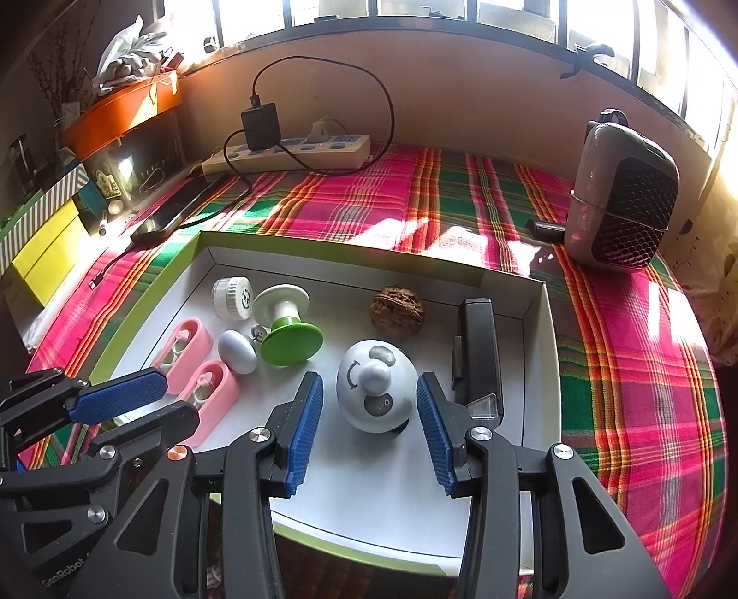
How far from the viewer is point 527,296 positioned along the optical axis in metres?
0.148

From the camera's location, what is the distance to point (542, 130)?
0.303m

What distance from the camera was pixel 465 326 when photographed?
0.135 m

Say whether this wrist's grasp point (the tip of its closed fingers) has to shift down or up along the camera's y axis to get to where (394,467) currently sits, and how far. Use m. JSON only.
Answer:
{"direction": "down", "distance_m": 0.037}

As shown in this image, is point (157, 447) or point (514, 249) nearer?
point (157, 447)

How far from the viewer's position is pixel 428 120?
1.157ft

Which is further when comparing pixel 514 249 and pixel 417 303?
pixel 514 249

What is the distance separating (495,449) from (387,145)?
0.407 m

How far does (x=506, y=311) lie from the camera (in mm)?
162

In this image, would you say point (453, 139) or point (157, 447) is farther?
point (453, 139)

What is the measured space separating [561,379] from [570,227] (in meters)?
0.137

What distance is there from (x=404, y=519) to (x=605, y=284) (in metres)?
0.244

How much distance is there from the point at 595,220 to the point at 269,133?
1.317ft

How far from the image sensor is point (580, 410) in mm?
123

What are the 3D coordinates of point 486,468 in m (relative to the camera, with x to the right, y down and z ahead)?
(0.032, 0.042, 0.062)

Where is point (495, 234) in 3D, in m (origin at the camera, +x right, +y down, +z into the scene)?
(0.114, -0.066, 0.227)

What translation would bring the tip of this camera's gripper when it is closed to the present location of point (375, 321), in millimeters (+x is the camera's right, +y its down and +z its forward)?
(3, -30, 23)

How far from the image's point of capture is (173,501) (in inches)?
1.77

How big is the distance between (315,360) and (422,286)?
0.076 m

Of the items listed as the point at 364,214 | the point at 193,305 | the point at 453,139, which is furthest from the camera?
the point at 453,139

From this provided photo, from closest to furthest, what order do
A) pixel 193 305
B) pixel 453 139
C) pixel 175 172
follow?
pixel 193 305, pixel 453 139, pixel 175 172

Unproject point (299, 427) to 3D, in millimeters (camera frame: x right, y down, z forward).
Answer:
(-21, 38, 83)

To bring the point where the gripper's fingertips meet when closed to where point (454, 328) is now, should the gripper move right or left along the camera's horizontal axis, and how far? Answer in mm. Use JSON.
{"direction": "right", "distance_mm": 51}

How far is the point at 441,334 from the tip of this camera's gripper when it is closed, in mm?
57

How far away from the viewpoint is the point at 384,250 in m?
0.158

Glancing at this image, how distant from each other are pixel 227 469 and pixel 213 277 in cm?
17.7

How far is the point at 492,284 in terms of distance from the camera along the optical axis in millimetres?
151
